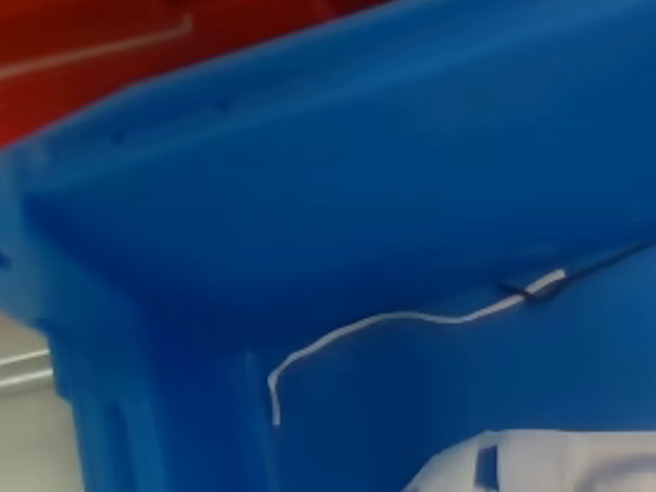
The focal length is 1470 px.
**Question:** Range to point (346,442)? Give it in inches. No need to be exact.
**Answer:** Point (346,442) sits about 14 in away.

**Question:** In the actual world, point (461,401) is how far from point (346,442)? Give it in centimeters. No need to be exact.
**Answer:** It comes to 3 cm.

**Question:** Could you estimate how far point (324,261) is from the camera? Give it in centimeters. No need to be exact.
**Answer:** 33 cm from the camera.

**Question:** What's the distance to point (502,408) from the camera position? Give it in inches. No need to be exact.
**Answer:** Estimated at 14 in.

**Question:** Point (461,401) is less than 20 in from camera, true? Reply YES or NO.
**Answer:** YES.

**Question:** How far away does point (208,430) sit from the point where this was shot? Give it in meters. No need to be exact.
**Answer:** Its depth is about 0.33 m.

